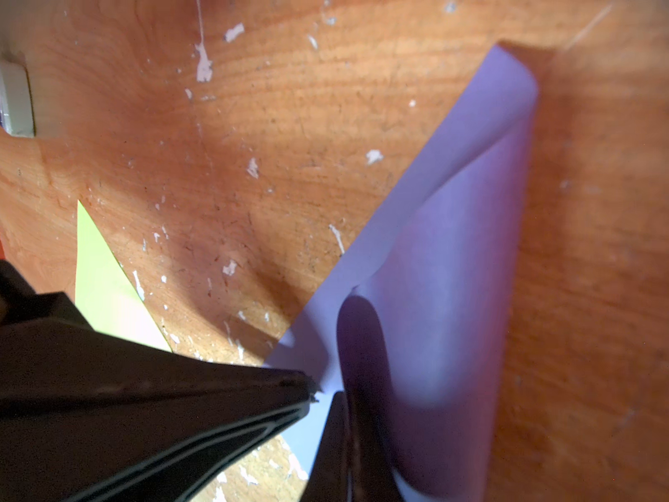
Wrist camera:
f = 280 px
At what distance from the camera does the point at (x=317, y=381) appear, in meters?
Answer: 0.107 m
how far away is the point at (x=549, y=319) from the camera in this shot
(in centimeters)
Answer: 6.1 cm
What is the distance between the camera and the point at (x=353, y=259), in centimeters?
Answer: 8.7 cm
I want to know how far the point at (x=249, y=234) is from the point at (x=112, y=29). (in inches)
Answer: 5.2 in
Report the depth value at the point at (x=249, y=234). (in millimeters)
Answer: 115 mm
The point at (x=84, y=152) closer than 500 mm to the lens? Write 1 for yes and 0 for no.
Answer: 1
